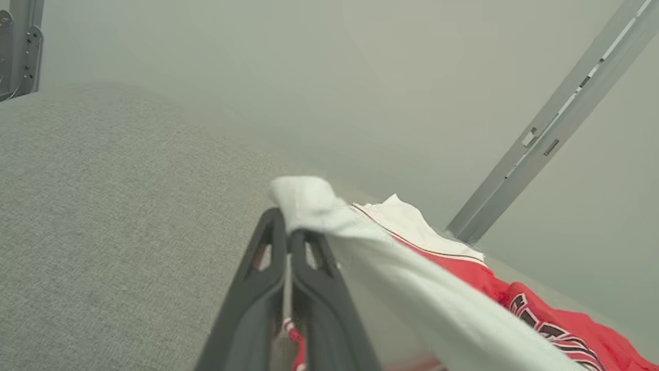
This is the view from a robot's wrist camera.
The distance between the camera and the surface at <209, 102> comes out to 80.6 cm.
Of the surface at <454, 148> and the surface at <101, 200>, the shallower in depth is the surface at <101, 200>.
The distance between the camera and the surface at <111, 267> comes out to 23.4 cm.
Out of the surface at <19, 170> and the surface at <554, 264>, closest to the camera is the surface at <19, 170>.
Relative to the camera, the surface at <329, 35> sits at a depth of 74.0 cm.
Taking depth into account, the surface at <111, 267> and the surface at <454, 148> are 70.4 cm apart.
